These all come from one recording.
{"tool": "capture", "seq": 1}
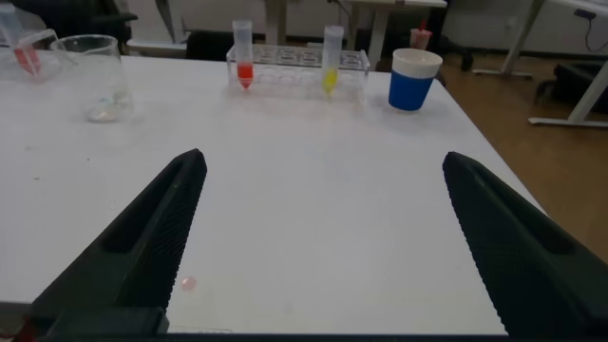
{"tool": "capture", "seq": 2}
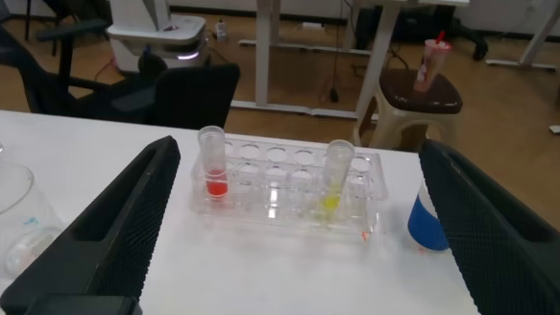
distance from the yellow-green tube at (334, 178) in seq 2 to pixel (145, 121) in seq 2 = 2 ft.
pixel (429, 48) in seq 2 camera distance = 4 ft.
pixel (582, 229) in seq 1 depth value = 4 ft.
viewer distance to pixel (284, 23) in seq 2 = 10 ft.
